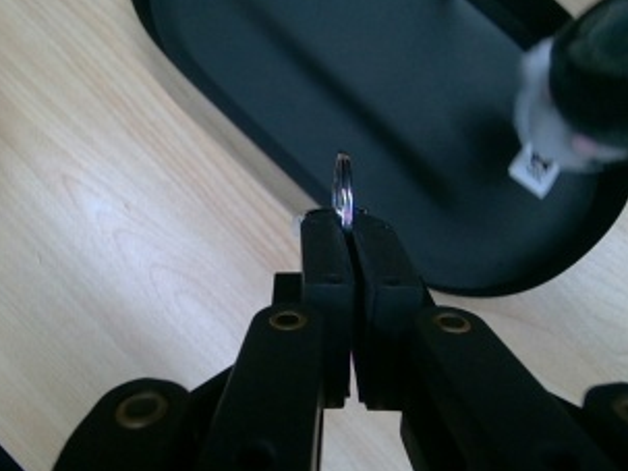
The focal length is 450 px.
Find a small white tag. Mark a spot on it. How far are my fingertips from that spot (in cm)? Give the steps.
Where the fingertips would meet: at (341, 260), depth ≈ 11.2 cm
Small white tag: at (533, 171), depth ≈ 24.5 cm
Ahead = object depth - fingertip depth = 24.5 - 11.2 = 13.3 cm
Right of the fingertips ≈ 11.6 cm
Down from the fingertips ≈ -4.1 cm
Distance = √(ahead² + right² + down²) = √(13.3² + 11.6² + (-4.1)²) = 18.1 cm
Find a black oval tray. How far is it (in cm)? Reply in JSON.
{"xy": [365, 71], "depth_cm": 25.2}
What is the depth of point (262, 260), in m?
0.255
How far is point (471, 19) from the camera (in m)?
0.251
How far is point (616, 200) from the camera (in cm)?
23.7
